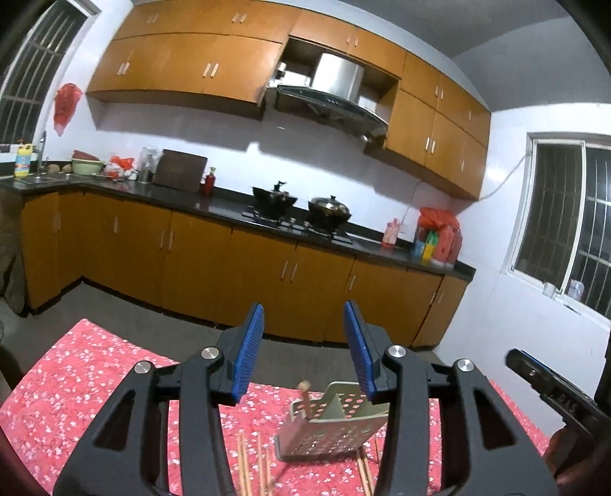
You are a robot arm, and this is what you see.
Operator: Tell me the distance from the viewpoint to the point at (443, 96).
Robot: 56.4 inches
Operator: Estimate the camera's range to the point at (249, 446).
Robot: 10.0 inches
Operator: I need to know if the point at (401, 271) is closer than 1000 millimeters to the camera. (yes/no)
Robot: No
